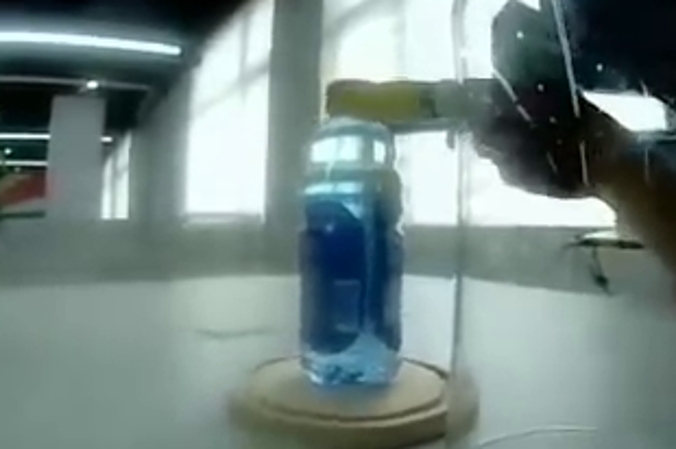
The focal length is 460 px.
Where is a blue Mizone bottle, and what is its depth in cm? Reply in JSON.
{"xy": [349, 243], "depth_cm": 29.3}
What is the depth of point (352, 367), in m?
0.306
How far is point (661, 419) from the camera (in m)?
0.274
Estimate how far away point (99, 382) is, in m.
0.377
